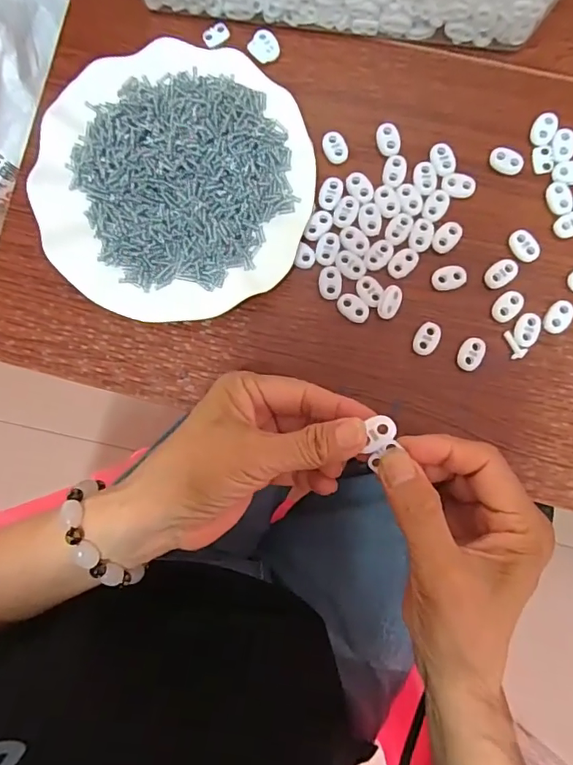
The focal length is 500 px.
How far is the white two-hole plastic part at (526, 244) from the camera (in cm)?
33.8
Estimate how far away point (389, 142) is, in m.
0.34
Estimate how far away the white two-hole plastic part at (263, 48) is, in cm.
36.0
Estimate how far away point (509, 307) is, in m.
0.33
